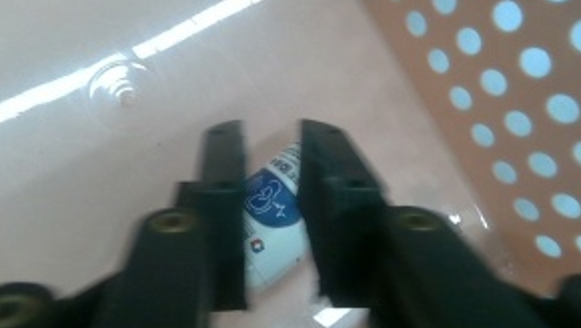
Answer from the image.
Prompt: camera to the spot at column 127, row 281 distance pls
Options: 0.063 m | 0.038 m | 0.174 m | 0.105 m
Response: 0.063 m

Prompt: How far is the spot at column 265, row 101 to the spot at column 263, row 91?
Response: 0.004 m

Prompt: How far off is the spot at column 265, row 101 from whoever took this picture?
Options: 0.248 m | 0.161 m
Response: 0.161 m

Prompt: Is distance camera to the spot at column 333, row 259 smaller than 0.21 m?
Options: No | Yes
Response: Yes

